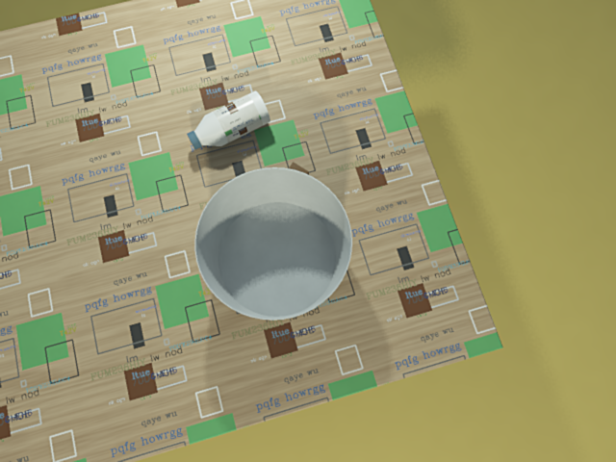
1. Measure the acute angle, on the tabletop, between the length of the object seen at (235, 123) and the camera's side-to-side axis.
29°.
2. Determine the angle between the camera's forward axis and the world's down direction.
16°.
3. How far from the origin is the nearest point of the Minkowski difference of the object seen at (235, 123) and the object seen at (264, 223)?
11 cm.
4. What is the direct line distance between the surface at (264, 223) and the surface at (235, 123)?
17 cm.
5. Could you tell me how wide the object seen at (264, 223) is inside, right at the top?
22 cm.
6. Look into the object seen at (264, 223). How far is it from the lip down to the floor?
11 cm.
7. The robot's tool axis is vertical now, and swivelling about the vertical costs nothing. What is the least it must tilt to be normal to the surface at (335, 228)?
81°.
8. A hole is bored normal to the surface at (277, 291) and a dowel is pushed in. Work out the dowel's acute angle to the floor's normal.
0°.
